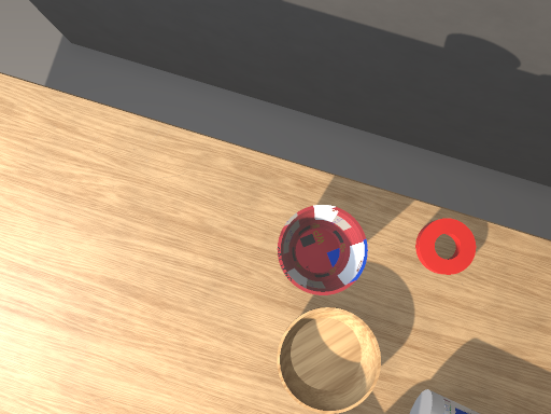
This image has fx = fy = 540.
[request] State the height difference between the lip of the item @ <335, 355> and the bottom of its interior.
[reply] 4 centimeters
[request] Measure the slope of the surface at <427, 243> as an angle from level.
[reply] 0°
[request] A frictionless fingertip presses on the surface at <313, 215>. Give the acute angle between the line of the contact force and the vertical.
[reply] 78°
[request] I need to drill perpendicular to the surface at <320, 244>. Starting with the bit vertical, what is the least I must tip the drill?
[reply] 0°
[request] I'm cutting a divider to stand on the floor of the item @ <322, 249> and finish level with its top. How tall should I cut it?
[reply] 8 centimeters
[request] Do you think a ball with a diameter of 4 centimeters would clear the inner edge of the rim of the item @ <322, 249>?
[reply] Yes
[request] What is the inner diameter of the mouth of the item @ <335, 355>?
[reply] 11 centimeters
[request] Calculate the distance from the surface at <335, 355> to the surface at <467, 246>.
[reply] 21 centimeters
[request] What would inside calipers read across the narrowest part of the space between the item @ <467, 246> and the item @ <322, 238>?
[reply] 9 centimeters
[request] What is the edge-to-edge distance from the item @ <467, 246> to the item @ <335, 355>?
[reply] 10 centimeters
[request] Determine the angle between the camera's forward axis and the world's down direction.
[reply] 6°
